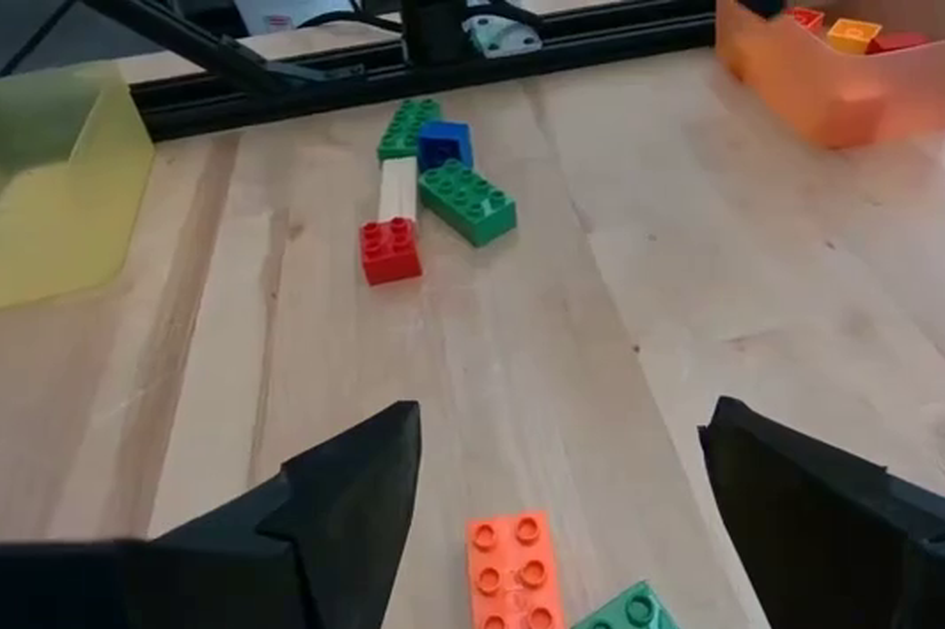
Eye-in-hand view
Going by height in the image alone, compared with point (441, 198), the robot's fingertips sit lower.
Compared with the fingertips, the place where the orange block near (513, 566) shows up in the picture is lower.
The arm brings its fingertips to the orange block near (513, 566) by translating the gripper 0.010 meters left, 0.100 meters down and 0.067 meters forward.
